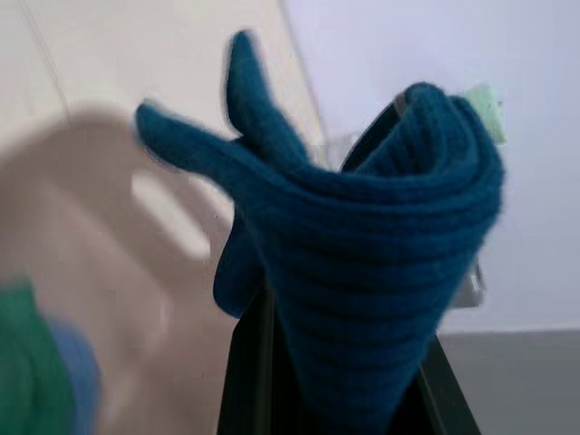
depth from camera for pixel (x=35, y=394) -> 16.0 centimetres.
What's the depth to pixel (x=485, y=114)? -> 39.0 centimetres.
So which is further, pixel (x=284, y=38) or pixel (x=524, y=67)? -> Pixel (x=284, y=38).
